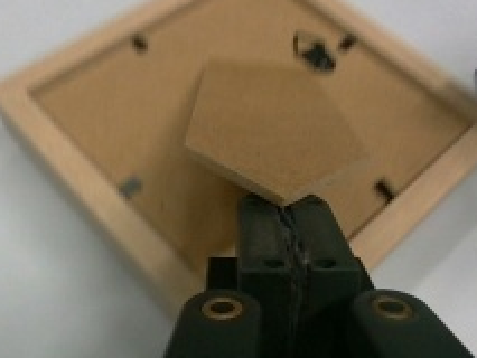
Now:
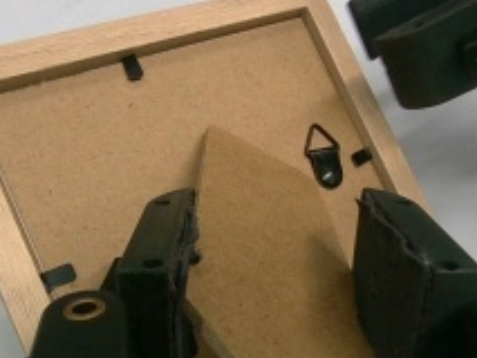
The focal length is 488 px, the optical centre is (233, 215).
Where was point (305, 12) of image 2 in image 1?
moved
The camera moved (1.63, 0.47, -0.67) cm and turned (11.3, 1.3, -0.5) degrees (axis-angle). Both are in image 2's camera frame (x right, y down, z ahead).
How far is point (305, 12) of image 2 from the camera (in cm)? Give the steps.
In image 1: it moved, so can't triangulate
Depth by eye ≈ 15.4 cm
